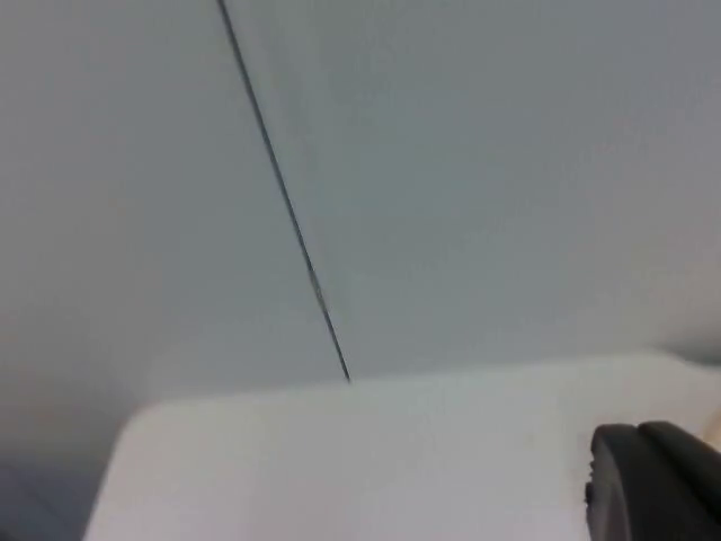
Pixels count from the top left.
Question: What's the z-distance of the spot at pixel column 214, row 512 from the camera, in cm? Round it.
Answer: 57

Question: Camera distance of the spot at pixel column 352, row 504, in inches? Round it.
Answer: 22

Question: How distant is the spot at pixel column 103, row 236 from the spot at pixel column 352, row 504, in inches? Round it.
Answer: 11

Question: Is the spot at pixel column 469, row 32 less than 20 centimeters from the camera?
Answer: no

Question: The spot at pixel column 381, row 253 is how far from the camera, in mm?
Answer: 520

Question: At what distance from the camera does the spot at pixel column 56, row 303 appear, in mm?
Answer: 559

